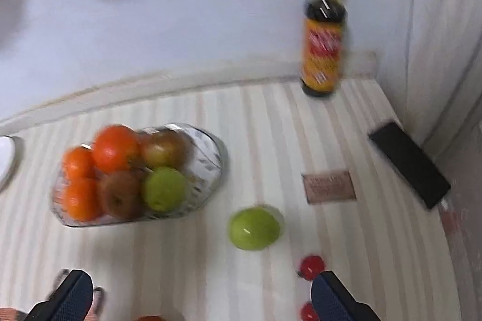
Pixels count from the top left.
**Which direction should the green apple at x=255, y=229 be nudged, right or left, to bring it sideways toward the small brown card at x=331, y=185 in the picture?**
right

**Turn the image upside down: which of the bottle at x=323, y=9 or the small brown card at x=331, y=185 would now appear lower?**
the bottle

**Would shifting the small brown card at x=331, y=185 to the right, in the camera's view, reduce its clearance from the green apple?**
no

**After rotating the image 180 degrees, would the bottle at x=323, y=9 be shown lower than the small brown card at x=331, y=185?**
yes

